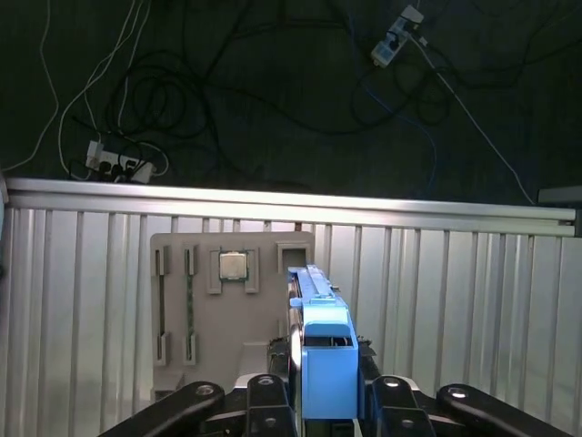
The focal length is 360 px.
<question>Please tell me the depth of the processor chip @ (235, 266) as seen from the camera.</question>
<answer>0.45 meters</answer>
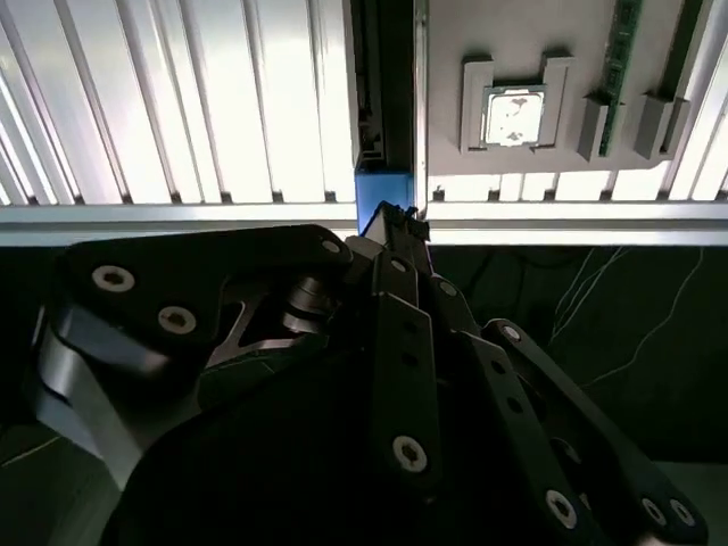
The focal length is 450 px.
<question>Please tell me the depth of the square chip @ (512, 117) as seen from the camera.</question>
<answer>0.28 meters</answer>
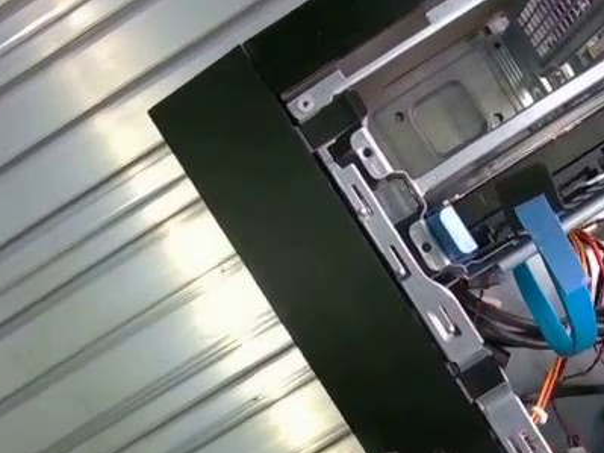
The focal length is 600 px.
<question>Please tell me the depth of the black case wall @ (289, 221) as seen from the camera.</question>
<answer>0.18 meters</answer>
